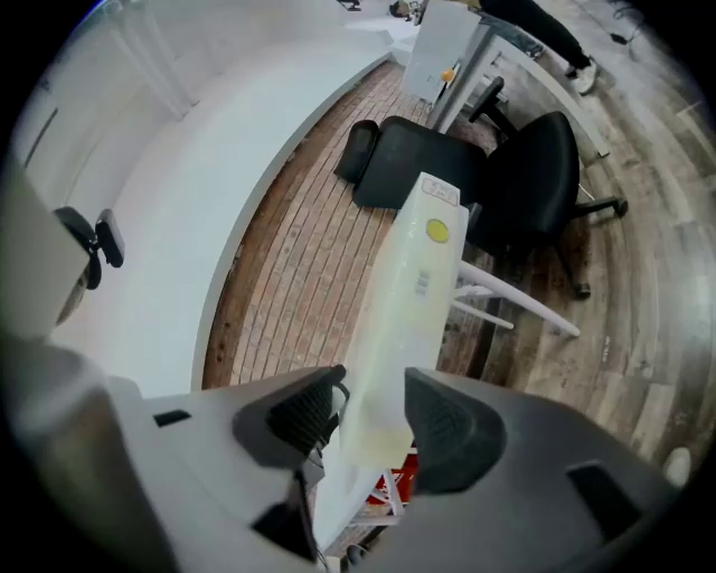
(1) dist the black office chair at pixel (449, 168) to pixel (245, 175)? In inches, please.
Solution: About 38.2 in apart.
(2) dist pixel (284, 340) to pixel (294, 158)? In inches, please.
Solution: About 39.8 in apart.
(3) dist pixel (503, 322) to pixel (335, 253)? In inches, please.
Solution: About 36.4 in apart.
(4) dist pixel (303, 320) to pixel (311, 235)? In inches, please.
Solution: About 16.0 in apart.
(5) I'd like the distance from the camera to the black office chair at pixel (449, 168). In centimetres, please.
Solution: Maybe 64.3 cm.
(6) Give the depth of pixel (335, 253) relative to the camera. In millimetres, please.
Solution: Maybe 789 mm.
